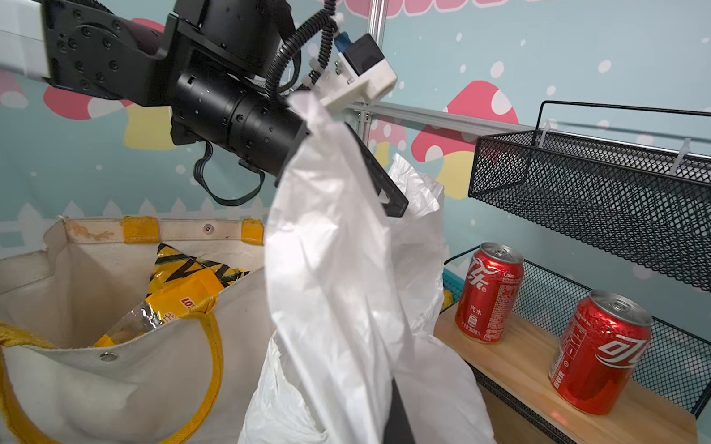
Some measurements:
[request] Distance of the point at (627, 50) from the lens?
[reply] Approximately 40.0 cm.
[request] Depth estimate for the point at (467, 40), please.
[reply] Approximately 61.4 cm.
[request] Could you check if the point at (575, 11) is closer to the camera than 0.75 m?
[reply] Yes.
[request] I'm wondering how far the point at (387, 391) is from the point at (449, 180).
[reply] Approximately 65.3 cm.
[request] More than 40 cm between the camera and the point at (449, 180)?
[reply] Yes.
